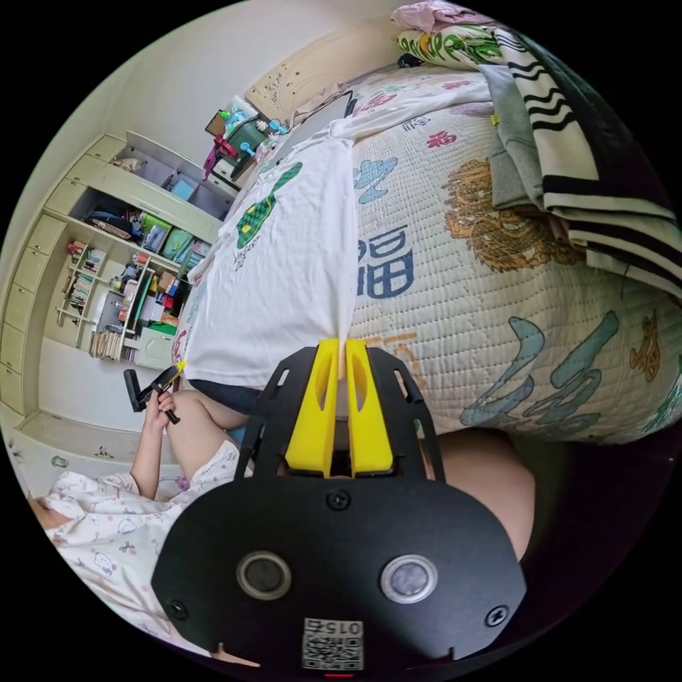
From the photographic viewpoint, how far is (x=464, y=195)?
37.7cm

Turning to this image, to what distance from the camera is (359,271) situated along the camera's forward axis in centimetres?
52.5

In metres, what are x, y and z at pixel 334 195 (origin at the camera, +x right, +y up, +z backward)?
(-0.027, 0.609, -0.646)

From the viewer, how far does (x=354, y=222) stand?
57.0 cm

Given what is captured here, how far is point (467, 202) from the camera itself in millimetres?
371

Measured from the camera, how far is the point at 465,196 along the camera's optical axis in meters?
0.375

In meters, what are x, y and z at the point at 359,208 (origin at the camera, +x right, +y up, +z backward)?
(0.061, 0.488, -0.585)

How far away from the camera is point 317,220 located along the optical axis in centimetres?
65.3

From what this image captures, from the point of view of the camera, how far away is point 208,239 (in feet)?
15.854

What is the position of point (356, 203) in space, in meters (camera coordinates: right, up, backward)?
(0.055, 0.521, -0.597)

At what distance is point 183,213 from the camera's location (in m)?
4.000

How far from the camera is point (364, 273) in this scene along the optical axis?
20.27 inches
